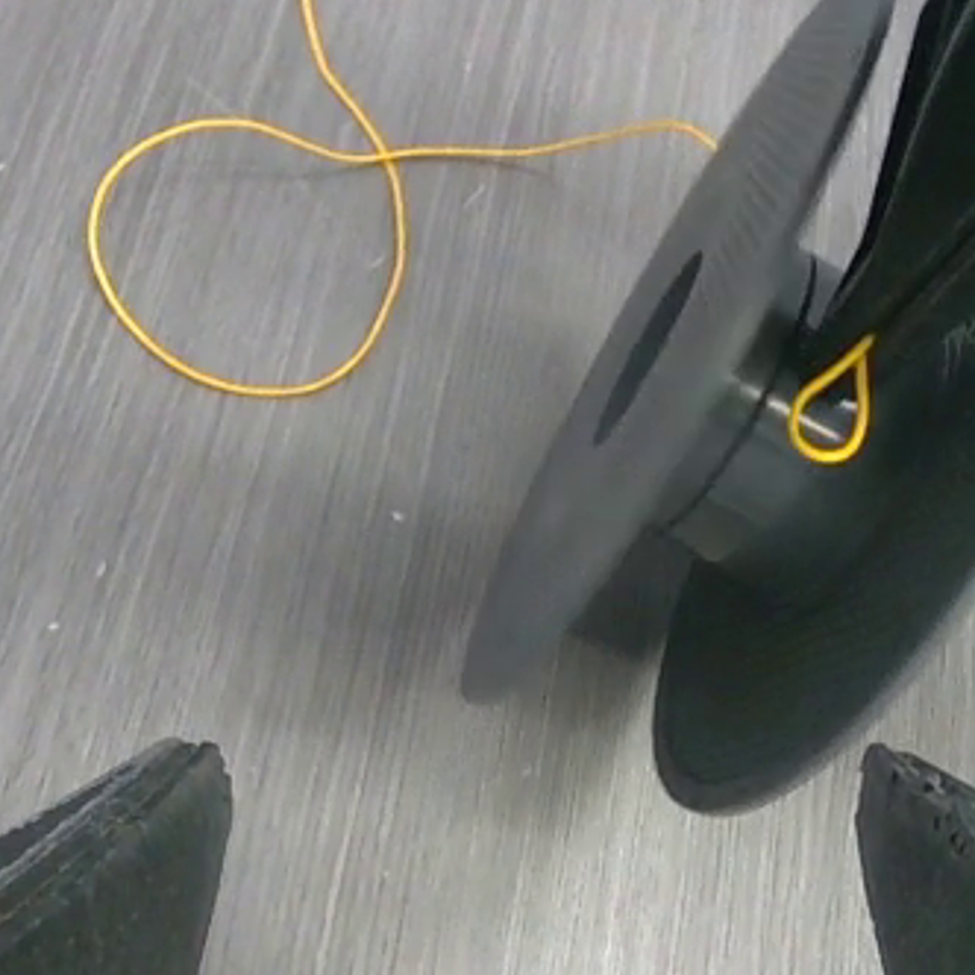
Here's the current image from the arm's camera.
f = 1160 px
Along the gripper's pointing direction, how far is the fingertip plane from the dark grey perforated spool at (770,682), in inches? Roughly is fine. 3 inches
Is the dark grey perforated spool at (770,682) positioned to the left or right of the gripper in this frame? Right
